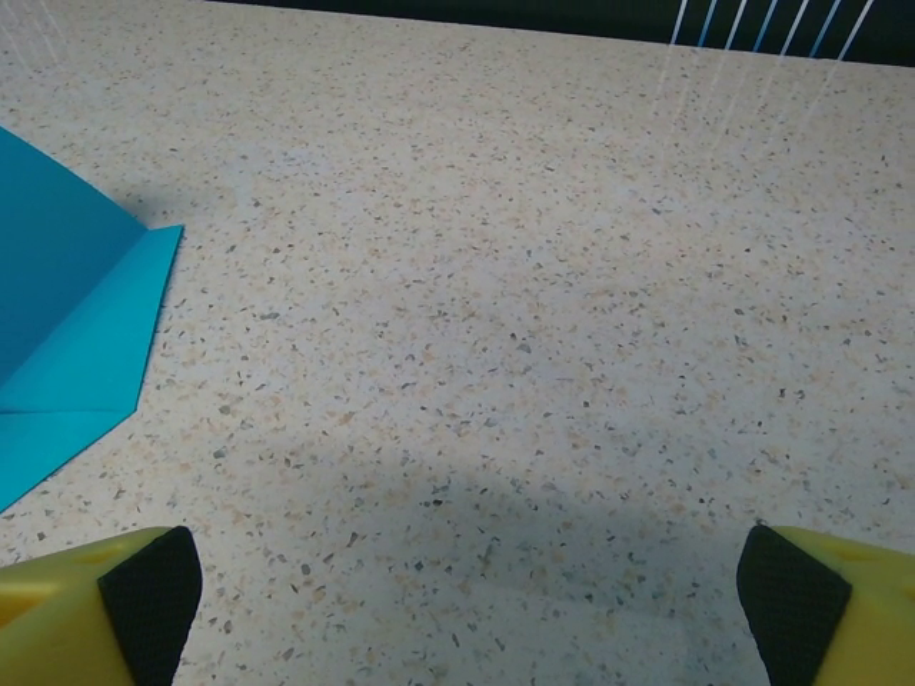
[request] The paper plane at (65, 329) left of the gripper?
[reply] yes
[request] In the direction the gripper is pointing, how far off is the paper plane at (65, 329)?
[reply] 5.1 in
